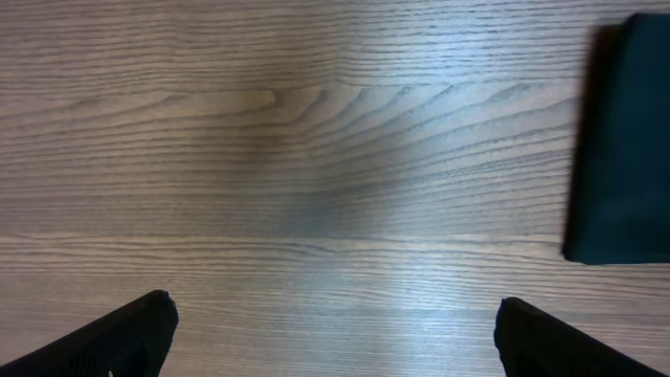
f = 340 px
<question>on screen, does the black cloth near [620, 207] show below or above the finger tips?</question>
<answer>In the frame, the black cloth near [620, 207] is above the finger tips.</answer>
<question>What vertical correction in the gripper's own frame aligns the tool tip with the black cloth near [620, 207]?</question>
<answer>The up/down offset of the black cloth near [620, 207] from the tool axis, in the gripper's own frame, is 6 centimetres down.</answer>
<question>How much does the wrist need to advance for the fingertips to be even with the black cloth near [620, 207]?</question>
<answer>Moving straight along its axis, the tool tip reaches the level of the black cloth near [620, 207] after 16 centimetres.</answer>
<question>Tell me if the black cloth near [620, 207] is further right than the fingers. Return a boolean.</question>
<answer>true</answer>
